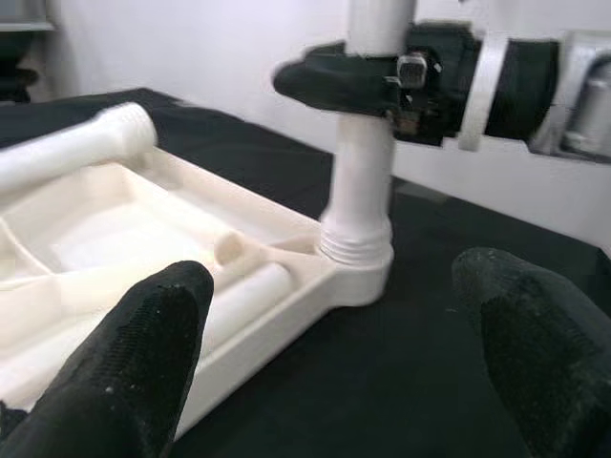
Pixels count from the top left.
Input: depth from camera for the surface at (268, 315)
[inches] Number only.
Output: 9.2
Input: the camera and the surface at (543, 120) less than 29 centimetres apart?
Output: yes
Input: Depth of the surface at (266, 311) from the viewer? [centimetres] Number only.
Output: 24.6
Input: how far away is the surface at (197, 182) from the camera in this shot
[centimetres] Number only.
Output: 40.5
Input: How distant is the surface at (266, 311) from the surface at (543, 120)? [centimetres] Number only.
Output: 18.4
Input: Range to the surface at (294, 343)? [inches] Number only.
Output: 10.3
